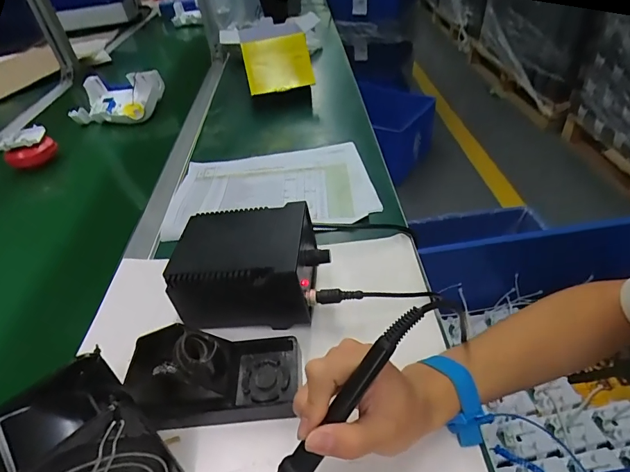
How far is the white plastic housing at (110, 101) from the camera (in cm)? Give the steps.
Endpoints: (68, 112), (157, 104)
Physical size ~ 20.7 cm
Size in the image = sqrt((157 - 68)**2 + (112 - 104)**2) = 89 px
Focal length ~ 400 px
Distance = focal length * physical size / size in the image = 400 * 20.7 / 89 = 93.0 cm
